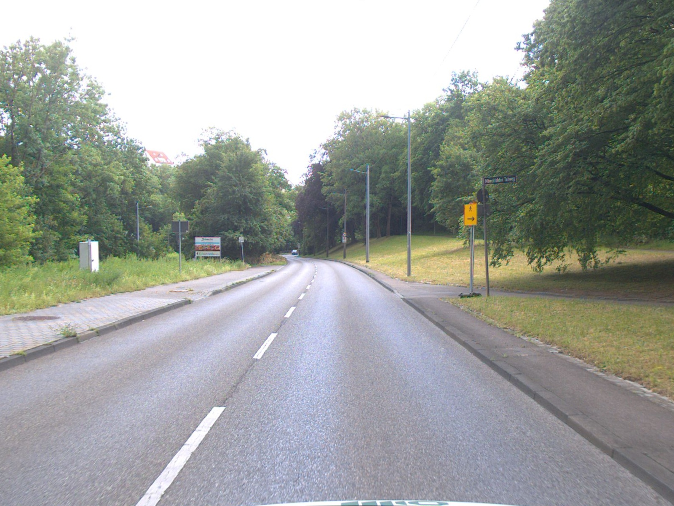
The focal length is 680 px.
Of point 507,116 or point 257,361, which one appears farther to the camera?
point 507,116

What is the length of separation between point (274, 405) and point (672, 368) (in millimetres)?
4406

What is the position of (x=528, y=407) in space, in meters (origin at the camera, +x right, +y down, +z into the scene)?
(1.89, 1.46, 6.68)

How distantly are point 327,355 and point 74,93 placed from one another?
51573 millimetres

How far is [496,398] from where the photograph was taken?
7.13 m

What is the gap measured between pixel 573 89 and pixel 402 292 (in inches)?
416

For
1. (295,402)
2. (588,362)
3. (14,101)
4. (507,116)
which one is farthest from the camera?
(14,101)

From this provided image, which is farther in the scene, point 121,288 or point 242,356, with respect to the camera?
point 121,288

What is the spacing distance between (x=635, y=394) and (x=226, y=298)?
18.6m

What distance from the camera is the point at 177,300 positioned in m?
22.3

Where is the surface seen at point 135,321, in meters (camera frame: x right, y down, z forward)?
(-4.40, 1.43, 14.99)

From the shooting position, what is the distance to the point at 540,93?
22.9m

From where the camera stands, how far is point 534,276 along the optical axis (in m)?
28.1

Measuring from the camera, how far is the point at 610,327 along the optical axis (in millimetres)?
10636

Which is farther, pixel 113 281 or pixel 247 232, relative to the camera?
pixel 247 232

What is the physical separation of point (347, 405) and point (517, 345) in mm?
4287

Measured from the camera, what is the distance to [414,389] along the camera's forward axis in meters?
7.65

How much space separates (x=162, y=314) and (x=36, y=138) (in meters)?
42.1

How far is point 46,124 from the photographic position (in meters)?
56.3

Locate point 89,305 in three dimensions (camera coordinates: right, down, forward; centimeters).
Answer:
(-684, 138, 1903)

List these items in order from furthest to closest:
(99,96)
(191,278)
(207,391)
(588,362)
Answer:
(99,96)
(191,278)
(588,362)
(207,391)

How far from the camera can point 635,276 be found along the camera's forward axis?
23740 mm

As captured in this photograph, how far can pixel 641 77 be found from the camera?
13.4 metres
